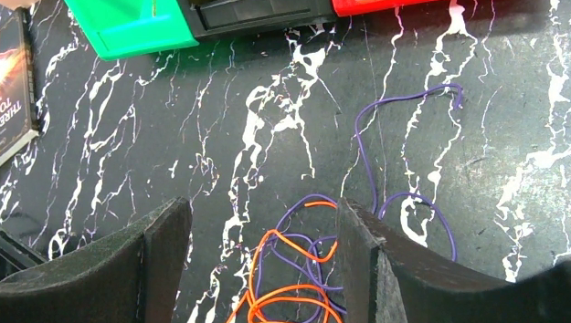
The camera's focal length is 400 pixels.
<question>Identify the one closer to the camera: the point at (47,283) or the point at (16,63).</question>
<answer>the point at (47,283)</answer>
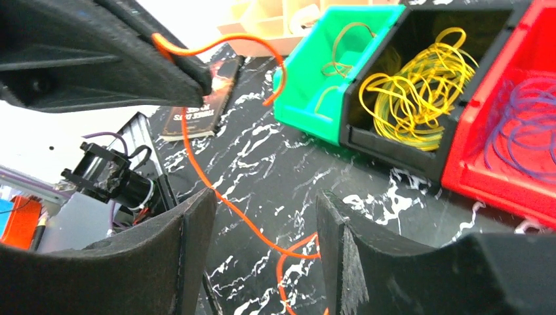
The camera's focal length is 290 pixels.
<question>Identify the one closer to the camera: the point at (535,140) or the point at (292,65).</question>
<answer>the point at (535,140)</answer>
